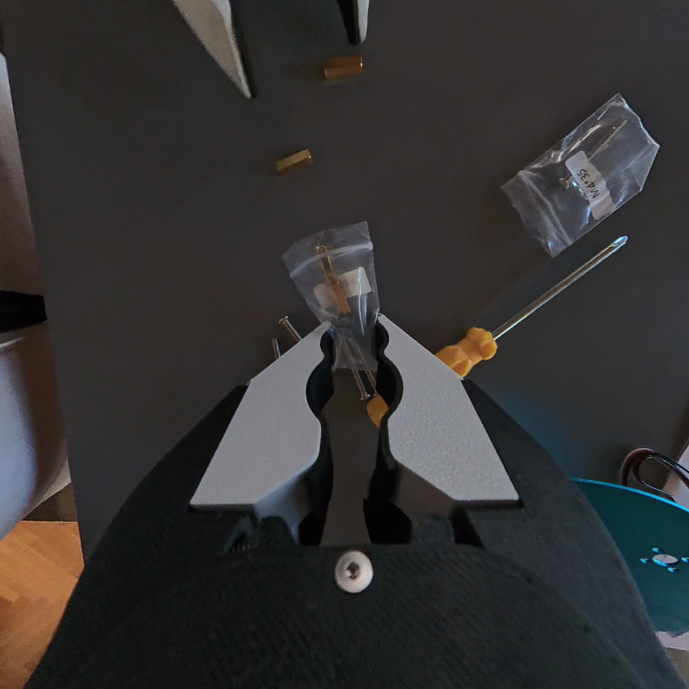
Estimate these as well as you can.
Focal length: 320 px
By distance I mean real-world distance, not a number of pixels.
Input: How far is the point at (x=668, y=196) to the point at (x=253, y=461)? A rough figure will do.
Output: about 21 cm
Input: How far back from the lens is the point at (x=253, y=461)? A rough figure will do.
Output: about 7 cm
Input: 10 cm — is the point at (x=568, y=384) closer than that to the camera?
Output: nope
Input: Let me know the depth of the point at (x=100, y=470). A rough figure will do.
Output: about 17 cm
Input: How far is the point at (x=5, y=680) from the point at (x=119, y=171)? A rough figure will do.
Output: about 287 cm
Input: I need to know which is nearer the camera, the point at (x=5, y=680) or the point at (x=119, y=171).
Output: the point at (x=119, y=171)
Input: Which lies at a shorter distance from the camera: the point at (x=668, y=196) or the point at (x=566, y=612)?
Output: the point at (x=566, y=612)
